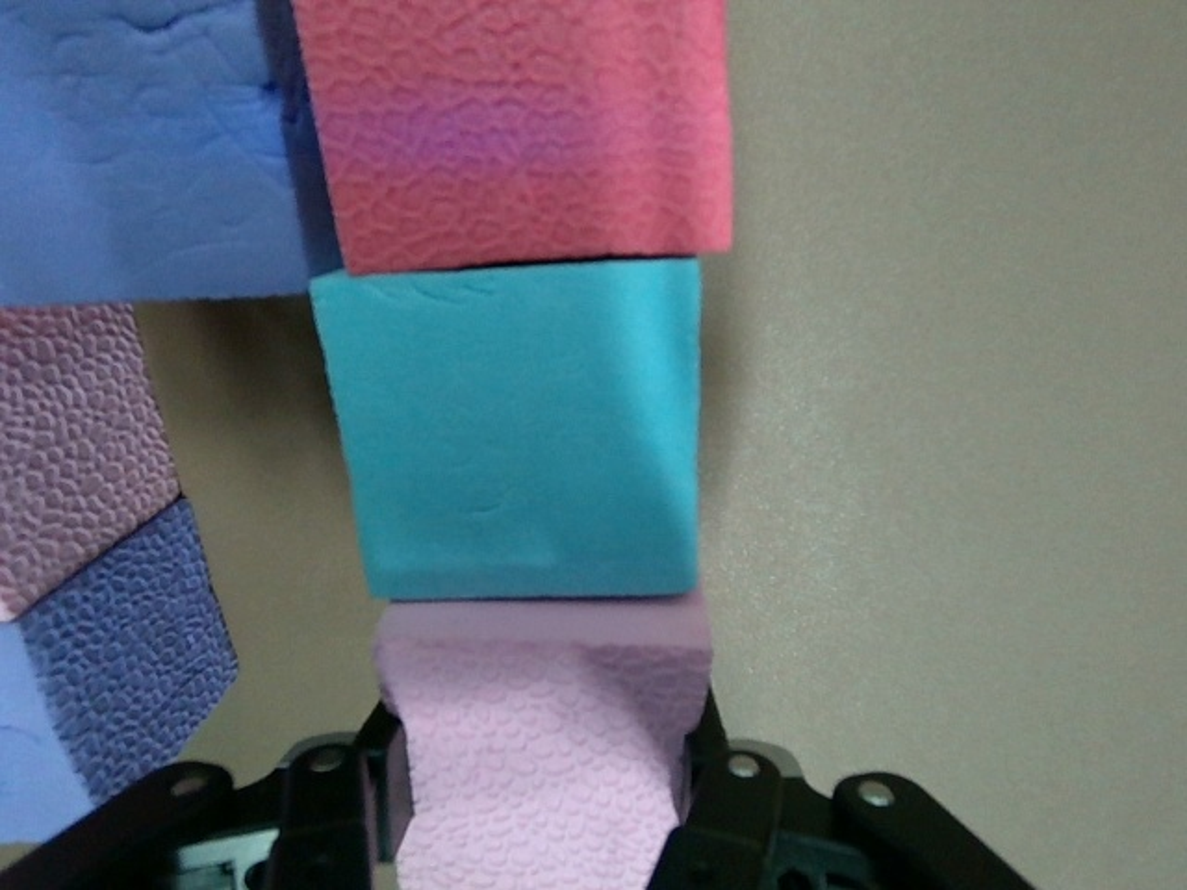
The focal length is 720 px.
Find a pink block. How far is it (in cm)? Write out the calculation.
Position in the image: (509, 130)
Endpoints: (320, 137), (727, 120)
Size in the image = √((727 − 320)² + (137 − 120)²) = 407 px
Physical size ≈ 5.8 cm
Distance = focal length × physical size / size in the image = 720 × 5.8 / 407 = 10.3 cm
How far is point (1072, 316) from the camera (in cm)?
16.4
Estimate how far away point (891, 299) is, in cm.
16.4
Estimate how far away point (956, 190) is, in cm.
15.5
